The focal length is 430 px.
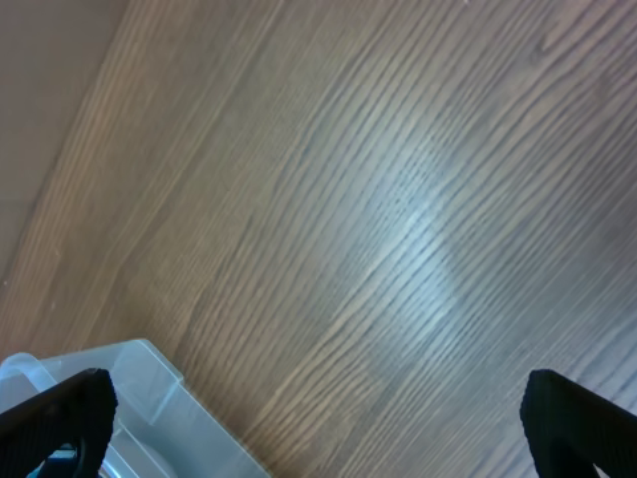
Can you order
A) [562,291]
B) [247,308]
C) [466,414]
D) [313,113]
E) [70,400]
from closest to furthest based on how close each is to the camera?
[70,400]
[562,291]
[466,414]
[313,113]
[247,308]

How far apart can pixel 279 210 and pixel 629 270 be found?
276 millimetres

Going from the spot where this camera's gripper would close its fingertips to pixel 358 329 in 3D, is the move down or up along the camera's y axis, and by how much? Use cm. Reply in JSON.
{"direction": "down", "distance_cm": 4.5}

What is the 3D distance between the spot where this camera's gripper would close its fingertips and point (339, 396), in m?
0.31

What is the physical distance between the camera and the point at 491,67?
0.33 meters

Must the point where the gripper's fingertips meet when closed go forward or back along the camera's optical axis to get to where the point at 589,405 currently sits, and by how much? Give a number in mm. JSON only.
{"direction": "back", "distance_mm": 21}

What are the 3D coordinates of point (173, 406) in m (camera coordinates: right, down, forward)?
(-0.156, 0.180, 0.458)

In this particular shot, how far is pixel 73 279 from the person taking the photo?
0.51 m

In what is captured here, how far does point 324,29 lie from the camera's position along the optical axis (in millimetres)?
372

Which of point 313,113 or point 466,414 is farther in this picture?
point 313,113

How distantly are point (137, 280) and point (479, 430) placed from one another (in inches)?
14.41

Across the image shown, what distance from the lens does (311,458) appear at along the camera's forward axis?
40.3 cm

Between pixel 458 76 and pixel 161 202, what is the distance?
0.31 metres

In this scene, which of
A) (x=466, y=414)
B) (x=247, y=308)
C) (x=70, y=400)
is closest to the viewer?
(x=70, y=400)

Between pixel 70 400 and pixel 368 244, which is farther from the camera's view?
pixel 368 244

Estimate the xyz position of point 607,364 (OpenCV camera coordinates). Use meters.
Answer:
(0.207, 0.090, 0.310)

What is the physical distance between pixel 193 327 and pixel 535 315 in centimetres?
31.8

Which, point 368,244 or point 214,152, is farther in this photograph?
point 214,152

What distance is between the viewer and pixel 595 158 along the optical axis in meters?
0.30

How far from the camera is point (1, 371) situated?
351mm

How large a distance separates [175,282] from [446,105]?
31.2 cm

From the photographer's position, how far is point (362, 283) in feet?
1.22

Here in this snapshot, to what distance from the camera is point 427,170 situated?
34.8 cm

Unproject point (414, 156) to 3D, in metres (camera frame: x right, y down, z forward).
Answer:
(0.078, -0.067, 0.351)

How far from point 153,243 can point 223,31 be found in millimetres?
226

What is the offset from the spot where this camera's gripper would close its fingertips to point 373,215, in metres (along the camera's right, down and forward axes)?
(0.048, -0.054, 0.272)

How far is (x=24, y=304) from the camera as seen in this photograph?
54.2 centimetres
